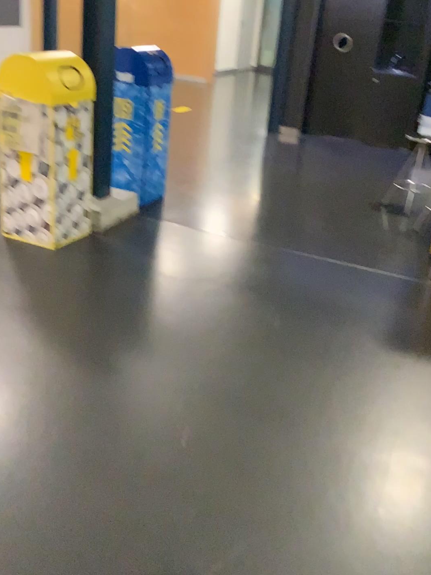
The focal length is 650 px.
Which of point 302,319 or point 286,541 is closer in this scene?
point 286,541

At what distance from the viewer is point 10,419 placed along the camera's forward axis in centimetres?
232

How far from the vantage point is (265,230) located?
4.37m

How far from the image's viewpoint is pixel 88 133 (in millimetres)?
3857

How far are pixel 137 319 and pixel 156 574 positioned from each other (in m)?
1.46

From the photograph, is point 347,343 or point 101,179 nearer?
point 347,343

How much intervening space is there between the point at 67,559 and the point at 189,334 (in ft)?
4.37

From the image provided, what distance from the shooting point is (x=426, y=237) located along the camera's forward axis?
4610mm

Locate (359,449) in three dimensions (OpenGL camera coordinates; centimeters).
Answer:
(52, -58, -234)

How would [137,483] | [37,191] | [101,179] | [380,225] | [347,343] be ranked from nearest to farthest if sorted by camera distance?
[137,483]
[347,343]
[37,191]
[101,179]
[380,225]

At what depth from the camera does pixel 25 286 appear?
3322mm

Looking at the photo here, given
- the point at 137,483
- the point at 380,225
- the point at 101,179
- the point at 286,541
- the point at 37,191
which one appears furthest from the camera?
the point at 380,225

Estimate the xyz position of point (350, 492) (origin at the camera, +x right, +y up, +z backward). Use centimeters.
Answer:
(44, -67, -214)

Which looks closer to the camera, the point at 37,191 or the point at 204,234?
the point at 37,191

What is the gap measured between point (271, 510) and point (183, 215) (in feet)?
9.10

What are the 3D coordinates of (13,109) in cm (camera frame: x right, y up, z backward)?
(-112, 98, -356)

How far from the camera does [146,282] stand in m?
3.47

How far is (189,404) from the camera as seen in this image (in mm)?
2506

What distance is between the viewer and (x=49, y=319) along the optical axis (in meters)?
3.02

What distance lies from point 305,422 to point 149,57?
294 centimetres

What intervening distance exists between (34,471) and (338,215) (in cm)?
330

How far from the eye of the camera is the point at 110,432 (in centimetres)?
231

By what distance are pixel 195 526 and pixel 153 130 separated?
3.15 meters
